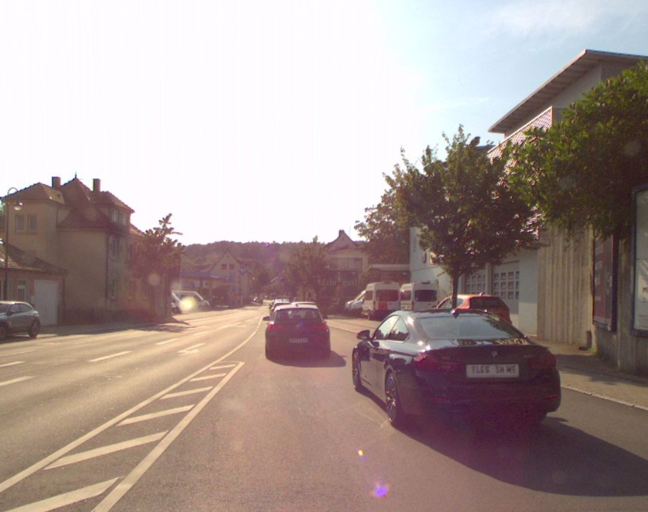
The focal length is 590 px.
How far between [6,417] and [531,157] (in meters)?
10.6

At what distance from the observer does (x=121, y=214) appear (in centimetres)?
4482

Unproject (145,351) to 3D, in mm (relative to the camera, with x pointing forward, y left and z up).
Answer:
(17996, 5713, -2976)

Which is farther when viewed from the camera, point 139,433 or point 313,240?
point 313,240

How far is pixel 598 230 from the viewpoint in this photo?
12.3 meters

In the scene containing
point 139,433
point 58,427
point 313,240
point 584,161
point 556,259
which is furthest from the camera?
point 313,240

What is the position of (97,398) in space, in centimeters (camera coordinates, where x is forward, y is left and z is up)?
(883, 359, -222)

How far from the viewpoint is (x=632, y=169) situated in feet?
44.3

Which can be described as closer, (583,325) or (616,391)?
(616,391)

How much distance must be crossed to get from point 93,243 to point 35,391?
3221cm

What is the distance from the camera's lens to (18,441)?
242 inches

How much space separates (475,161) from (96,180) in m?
35.7

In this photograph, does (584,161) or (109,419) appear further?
(584,161)

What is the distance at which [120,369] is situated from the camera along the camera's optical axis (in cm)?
1290

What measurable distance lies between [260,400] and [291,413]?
4.30 feet

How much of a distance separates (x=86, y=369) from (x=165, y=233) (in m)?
31.0

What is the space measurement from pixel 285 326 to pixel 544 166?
7.15 metres

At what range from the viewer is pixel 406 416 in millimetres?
6248

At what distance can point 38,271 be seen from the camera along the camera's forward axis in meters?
30.7

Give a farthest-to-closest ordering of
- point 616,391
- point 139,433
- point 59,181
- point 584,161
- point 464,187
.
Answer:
point 59,181 → point 464,187 → point 584,161 → point 616,391 → point 139,433

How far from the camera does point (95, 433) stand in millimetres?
6467

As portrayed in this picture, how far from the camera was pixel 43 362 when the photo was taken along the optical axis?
14.6 meters

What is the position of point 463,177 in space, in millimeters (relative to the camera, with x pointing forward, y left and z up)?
(18253, -4121, 2297)
